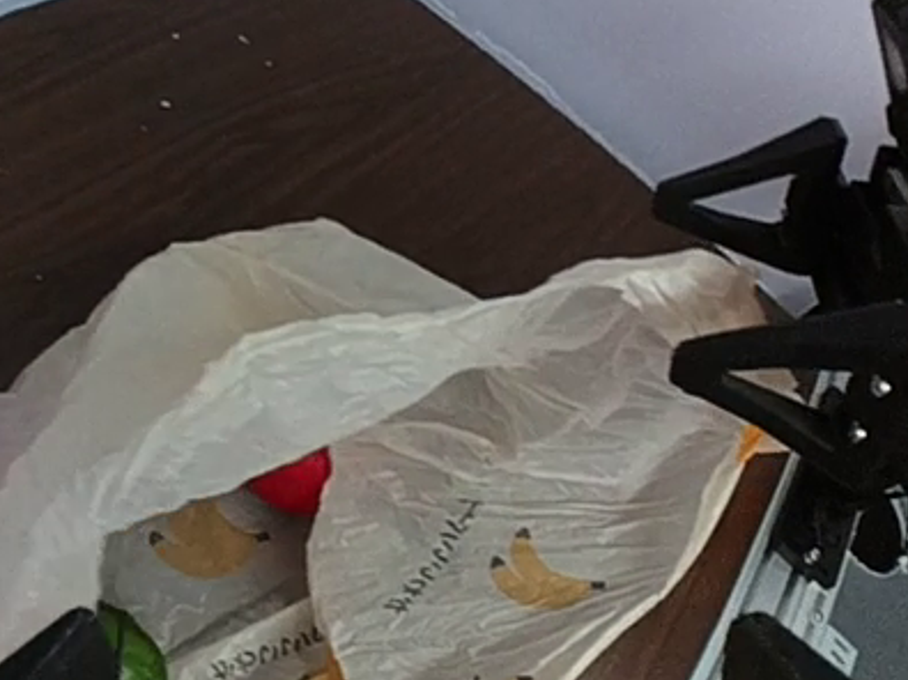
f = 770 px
After rotating the photo 90 degrees clockwise, is the red fruit at (290, 488) lower or higher than the green fruit at (143, 665)?
a: higher b: lower
b: lower
If this photo were mirrored left-to-right, would the red fruit at (290, 488) appear on the right or left of the green fruit at (143, 665)?
a: left b: right
a: left
